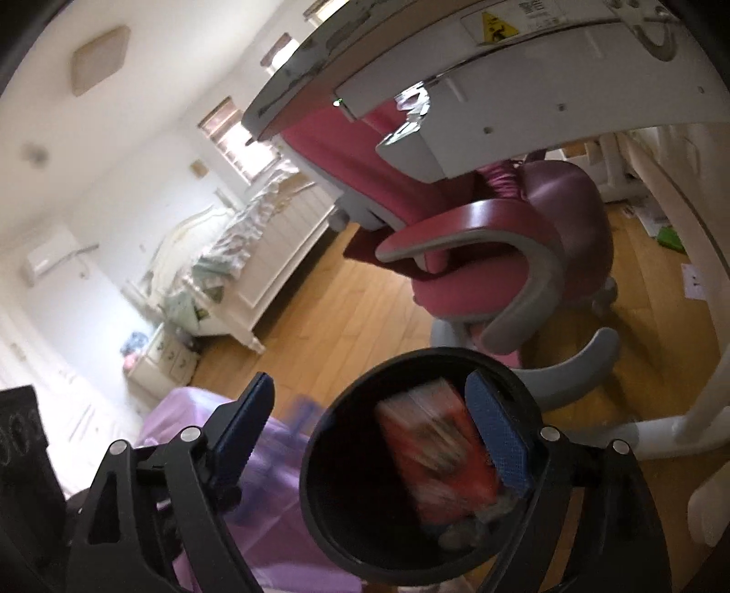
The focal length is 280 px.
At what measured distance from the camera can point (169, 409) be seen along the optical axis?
1.503ft

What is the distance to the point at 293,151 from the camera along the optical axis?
380 millimetres

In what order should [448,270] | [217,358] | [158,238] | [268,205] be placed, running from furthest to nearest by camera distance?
1. [158,238]
2. [217,358]
3. [268,205]
4. [448,270]

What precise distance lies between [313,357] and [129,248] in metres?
3.099

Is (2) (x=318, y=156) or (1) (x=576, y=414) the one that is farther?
(1) (x=576, y=414)

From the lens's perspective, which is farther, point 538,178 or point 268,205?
point 268,205

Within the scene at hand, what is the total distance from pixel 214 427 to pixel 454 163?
24.7cm

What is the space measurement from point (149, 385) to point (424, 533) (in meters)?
2.905

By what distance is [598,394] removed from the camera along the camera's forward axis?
1.644ft

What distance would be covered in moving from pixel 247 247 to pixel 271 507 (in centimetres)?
165.8

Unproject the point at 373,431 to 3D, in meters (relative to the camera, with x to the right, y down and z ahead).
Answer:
(0.010, 0.193, 0.399)

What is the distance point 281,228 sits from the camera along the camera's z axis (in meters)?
1.956

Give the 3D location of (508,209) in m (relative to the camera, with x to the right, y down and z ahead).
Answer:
(0.145, -0.098, 0.250)

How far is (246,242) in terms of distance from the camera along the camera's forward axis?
1.705 metres

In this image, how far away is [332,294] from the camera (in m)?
1.706

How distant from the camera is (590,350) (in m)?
0.492

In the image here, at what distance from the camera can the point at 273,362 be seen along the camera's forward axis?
157.7 cm

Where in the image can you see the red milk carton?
(438, 452)
